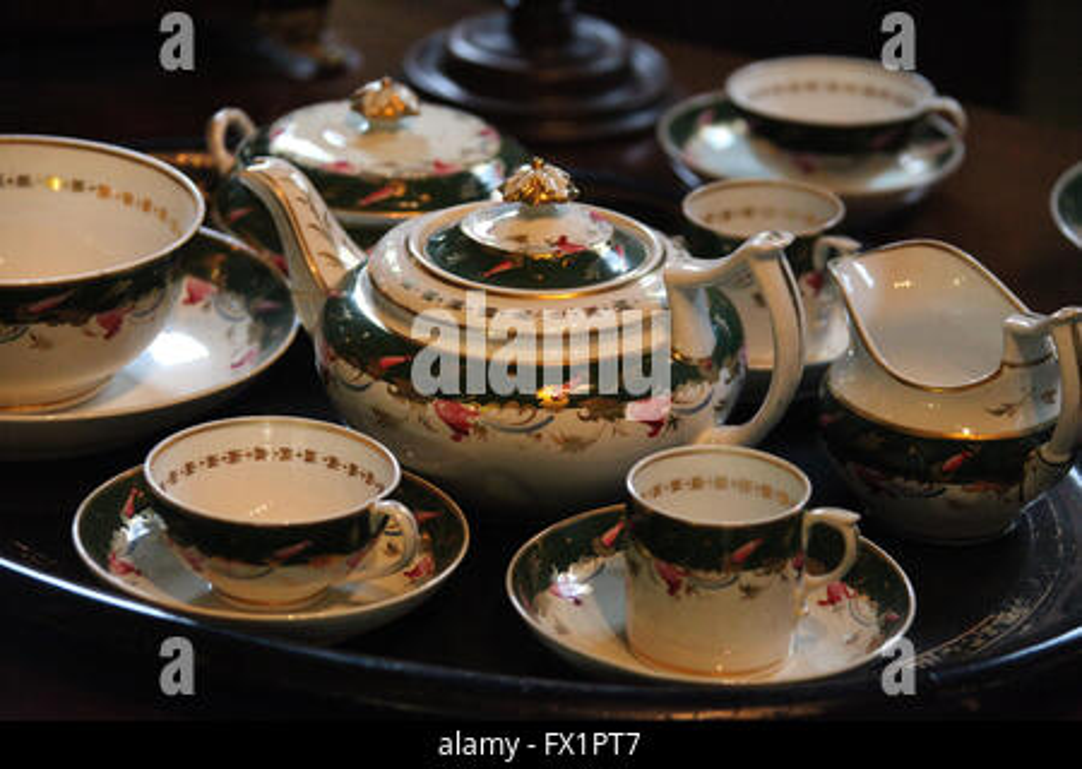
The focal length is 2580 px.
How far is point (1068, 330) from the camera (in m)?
1.00
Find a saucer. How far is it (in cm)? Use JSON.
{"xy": [595, 606], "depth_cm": 99.4}
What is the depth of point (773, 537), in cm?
93.0
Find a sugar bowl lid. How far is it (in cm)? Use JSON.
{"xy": [390, 152], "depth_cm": 119.5}
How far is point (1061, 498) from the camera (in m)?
1.09
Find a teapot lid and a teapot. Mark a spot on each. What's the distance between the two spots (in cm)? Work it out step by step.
Teapot lid: pixel (537, 241), depth ≈ 104.2 cm
Teapot: pixel (530, 337), depth ≈ 101.1 cm
Gap in the image plane ≈ 4.0 cm
Depth gap = 104.2 - 101.1 = 3.1 cm
Total distance = √(gap in the image plane² + depth gap²) = √(4.0² + 3.1²) = 5.1 cm
